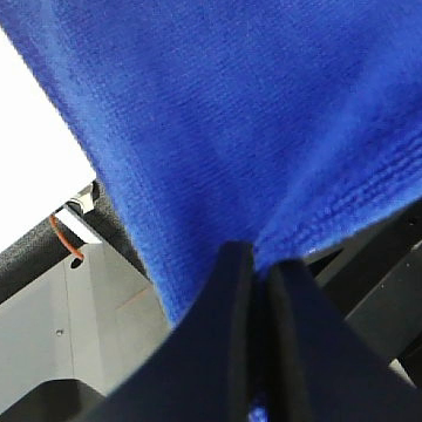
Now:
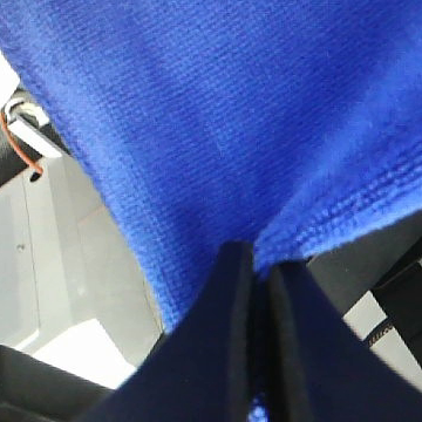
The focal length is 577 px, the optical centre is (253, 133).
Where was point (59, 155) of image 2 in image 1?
[99, 241]
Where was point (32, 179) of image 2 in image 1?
[73, 266]
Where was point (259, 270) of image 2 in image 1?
on the gripper
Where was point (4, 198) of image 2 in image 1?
[46, 283]
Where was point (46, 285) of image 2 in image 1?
[82, 369]
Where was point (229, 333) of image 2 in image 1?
on the gripper
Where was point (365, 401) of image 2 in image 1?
on the gripper
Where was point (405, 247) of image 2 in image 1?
out of view
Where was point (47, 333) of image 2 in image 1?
hidden
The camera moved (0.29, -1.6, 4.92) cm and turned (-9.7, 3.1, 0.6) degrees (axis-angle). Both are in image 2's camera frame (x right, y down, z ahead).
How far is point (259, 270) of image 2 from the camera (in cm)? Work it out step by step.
Same point in image 1: it moves with the camera, so can't triangulate
Depth by eye ≈ 10.3 cm
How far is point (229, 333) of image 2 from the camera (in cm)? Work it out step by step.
Same point in image 1: it moves with the camera, so can't triangulate
Depth by eye ≈ 8.2 cm
